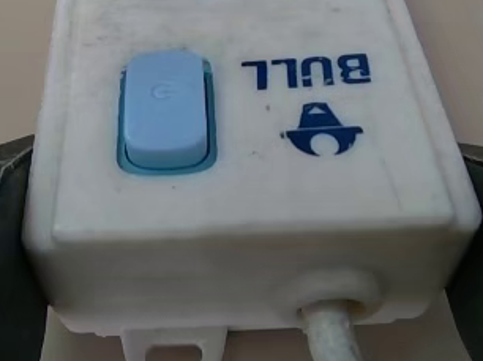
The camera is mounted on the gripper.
distance camera to the blue switch @ (166, 117)	0.077 metres
gripper opening for the blue switch @ (166, 117)	0.011 metres
